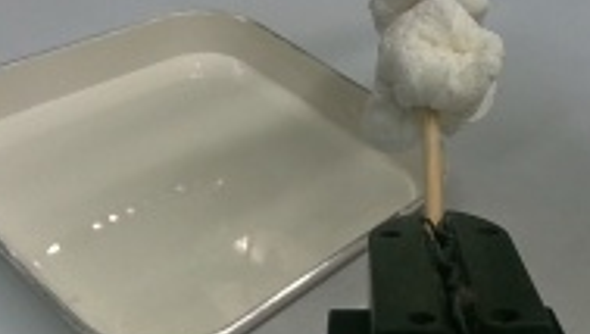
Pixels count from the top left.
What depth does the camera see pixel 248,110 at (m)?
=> About 0.296 m.
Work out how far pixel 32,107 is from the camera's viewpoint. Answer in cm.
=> About 28.1 cm.
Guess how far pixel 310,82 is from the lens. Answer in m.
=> About 0.299 m.
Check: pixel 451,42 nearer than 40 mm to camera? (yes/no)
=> No.
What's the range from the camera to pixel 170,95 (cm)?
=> About 29.9 cm.
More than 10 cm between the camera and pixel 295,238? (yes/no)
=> Yes.
